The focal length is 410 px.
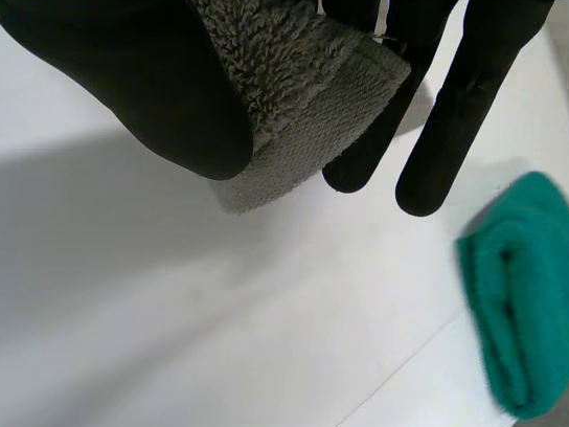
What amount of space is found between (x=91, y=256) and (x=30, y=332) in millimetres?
41

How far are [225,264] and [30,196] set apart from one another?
105 millimetres

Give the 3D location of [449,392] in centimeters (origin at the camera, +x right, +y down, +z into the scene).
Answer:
(13.6, 14.8, 33.9)

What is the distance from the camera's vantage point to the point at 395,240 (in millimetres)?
330

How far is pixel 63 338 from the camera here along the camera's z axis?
0.195m

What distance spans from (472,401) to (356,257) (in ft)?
0.586

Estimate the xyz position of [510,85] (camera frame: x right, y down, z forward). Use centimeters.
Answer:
(28.0, -15.8, 49.5)

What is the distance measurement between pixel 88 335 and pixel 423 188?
6.64 inches

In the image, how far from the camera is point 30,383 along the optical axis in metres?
0.187

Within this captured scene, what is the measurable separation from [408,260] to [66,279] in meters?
0.245

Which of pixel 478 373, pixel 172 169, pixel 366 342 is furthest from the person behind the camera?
pixel 478 373

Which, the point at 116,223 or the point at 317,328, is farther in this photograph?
the point at 317,328

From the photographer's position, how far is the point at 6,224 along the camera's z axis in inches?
7.47

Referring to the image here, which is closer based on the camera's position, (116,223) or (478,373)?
(116,223)

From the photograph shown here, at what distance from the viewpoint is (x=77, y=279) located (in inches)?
7.96

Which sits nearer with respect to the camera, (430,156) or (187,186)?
(430,156)

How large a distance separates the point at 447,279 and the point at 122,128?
28.6cm

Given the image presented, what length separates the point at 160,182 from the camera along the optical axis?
0.231m

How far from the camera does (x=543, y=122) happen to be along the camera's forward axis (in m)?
0.537

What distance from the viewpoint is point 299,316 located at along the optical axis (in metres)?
0.266

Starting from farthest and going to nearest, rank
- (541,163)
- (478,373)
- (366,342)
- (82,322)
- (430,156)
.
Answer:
1. (541,163)
2. (478,373)
3. (366,342)
4. (82,322)
5. (430,156)

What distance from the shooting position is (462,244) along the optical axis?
0.373 metres

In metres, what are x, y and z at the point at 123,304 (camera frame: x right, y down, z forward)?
(-0.081, 0.046, 0.211)
